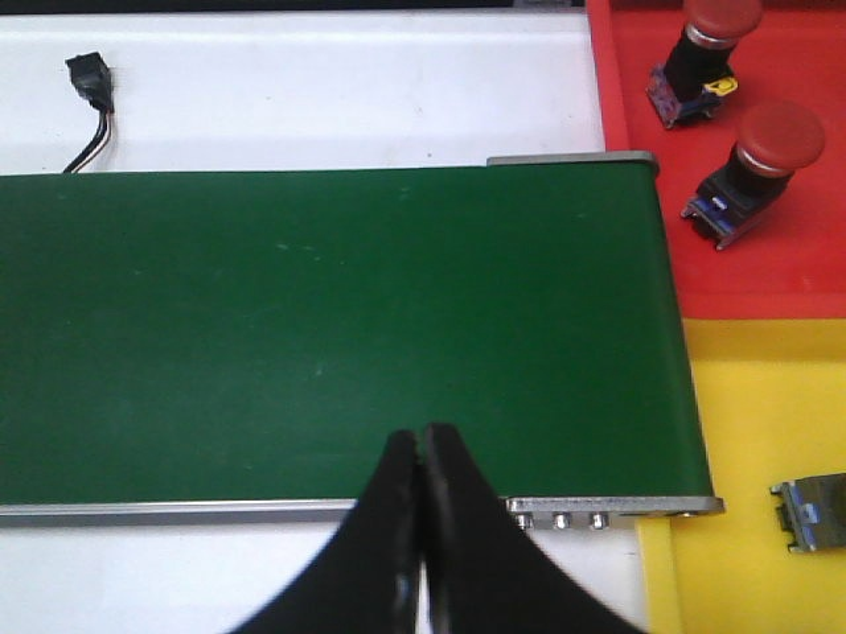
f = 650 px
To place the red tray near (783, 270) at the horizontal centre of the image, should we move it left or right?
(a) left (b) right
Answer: (a) left
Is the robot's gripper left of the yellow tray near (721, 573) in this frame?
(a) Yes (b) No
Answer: (a) Yes
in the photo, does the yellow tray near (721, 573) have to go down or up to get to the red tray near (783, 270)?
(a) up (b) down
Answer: (a) up
